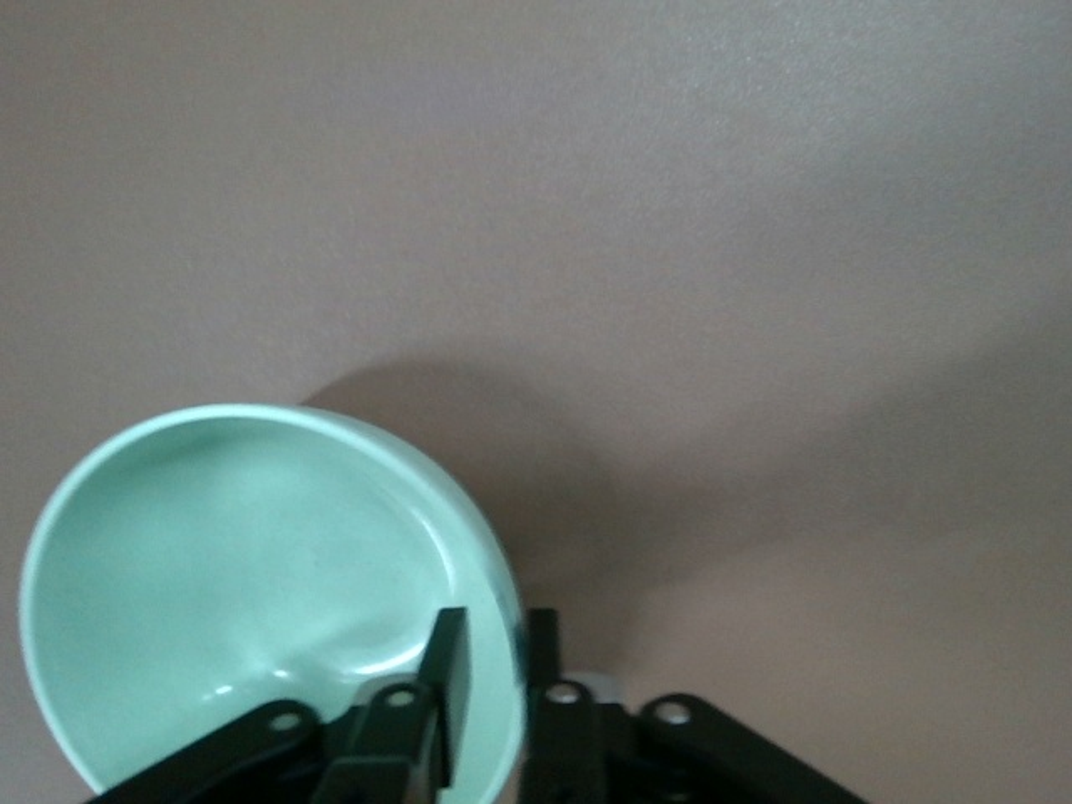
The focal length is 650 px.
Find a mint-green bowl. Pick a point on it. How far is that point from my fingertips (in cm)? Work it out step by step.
Where the fingertips would meet: at (497, 640), depth ≈ 16.4 cm
Mint-green bowl: at (231, 560), depth ≈ 19.7 cm
Forward = object depth - fingertip depth = 19.7 - 16.4 = 3.3 cm
Right of the fingertips ≈ -8.3 cm
Down from the fingertips ≈ -1.2 cm
Total distance = sqrt(forward^2 + right^2 + down^2) = sqrt(3.3^2 + (-8.3)^2 + (-1.2)^2) = 9.0 cm
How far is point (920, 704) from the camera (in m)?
0.204
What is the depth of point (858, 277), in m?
0.186
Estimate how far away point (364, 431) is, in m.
0.161
